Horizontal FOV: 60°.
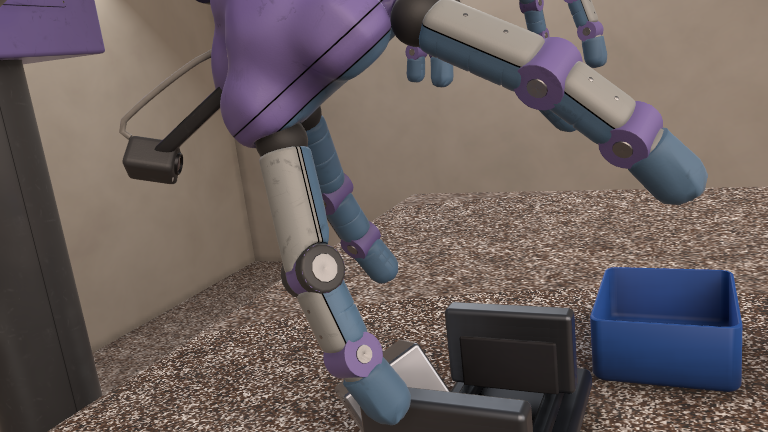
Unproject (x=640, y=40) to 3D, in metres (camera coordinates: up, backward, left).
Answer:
(0.709, -2.672, -1.037)

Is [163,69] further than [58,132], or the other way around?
[163,69]

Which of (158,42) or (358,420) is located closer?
(358,420)

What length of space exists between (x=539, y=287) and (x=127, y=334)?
2541 mm

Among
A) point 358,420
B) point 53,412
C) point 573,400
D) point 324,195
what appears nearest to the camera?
point 324,195

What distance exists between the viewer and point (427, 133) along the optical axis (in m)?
3.15

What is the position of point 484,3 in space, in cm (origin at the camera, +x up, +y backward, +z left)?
(92.6, -288.1, -43.8)

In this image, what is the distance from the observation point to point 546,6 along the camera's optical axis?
2.78 metres

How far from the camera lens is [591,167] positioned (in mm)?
2883

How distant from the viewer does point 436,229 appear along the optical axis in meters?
1.06

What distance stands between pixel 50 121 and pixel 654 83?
240.7cm

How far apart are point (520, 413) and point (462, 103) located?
9.184 feet

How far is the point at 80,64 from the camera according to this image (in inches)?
106.15

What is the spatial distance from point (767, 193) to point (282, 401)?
0.85m

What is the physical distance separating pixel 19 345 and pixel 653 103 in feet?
8.17

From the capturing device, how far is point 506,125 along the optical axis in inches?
117.50

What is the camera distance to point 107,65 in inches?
111.09

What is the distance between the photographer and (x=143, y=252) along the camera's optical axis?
118.20 inches

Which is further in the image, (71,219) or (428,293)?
(71,219)

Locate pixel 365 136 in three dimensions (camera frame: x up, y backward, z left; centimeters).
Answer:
(39.5, -328.4, 9.2)

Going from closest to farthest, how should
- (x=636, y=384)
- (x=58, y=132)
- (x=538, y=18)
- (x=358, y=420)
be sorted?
(x=358, y=420) < (x=636, y=384) < (x=538, y=18) < (x=58, y=132)

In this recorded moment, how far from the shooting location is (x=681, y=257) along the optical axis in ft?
2.64

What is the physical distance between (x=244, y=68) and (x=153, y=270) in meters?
2.97
